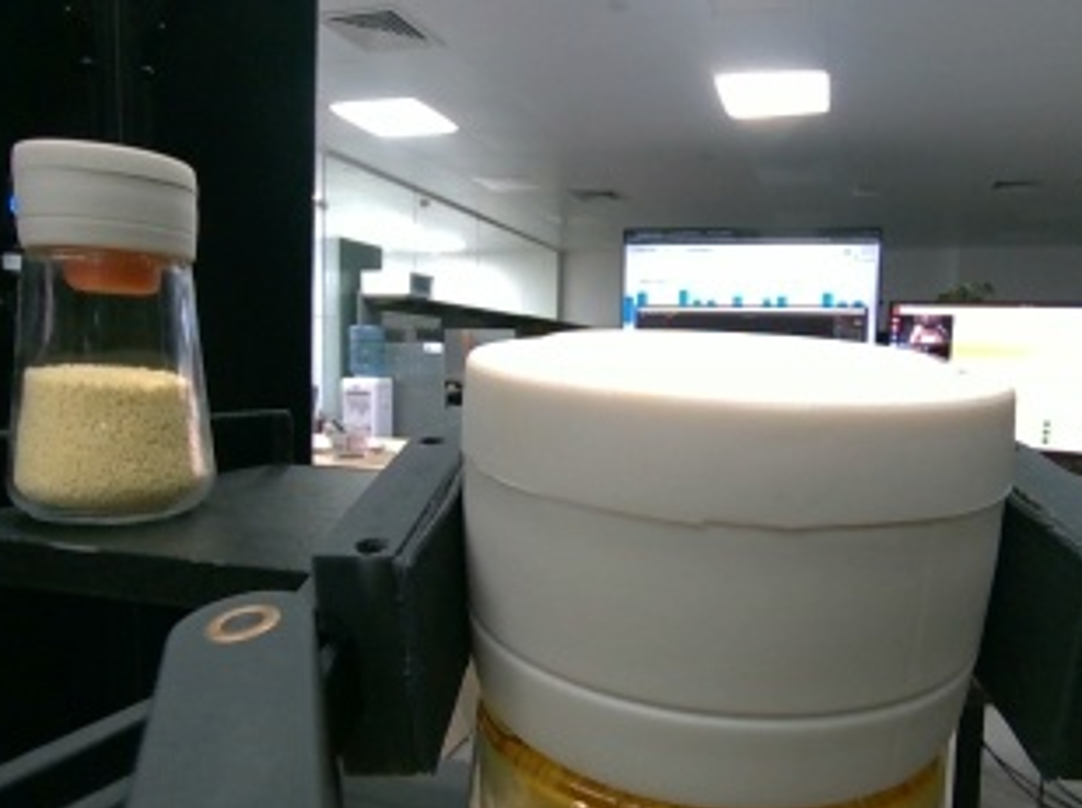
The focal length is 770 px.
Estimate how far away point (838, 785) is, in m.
0.07
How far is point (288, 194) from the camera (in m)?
1.23
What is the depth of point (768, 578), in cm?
6.3
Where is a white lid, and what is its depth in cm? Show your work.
Pixel: (110, 197)
Endpoints: (99, 245), (108, 144)
Span in pixels = √((108 − 99)² + (245 − 144)²) = 101 px
Physical span ≈ 3.2 cm
Distance = focal length × physical span / span in pixels = 770 × 3.2 / 101 = 24.4 cm
